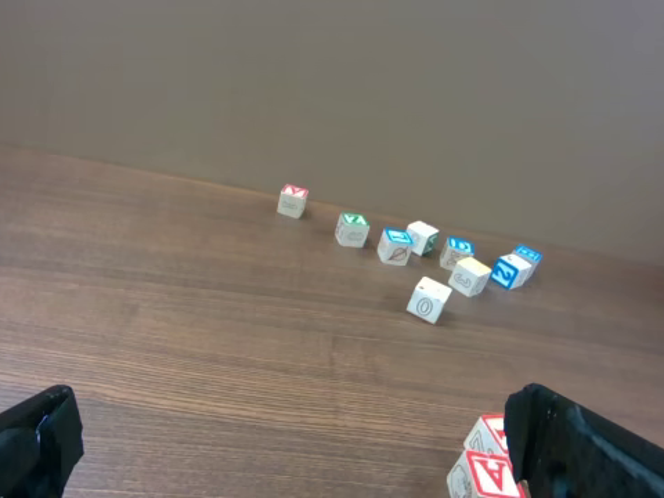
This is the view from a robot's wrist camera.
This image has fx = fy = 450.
Q: What depth would a depth sensor at the camera report for pixel x=216, y=104?
Options: 0.308 meters | 0.564 meters
A: 0.564 meters
Q: Does pixel x=228, y=39 appear closer to the camera than pixel x=331, y=303 in this picture?
Options: No | Yes
A: No
Q: How much is the distance from pixel x=217, y=98 to pixel x=216, y=104? (in m)
A: 0.007 meters
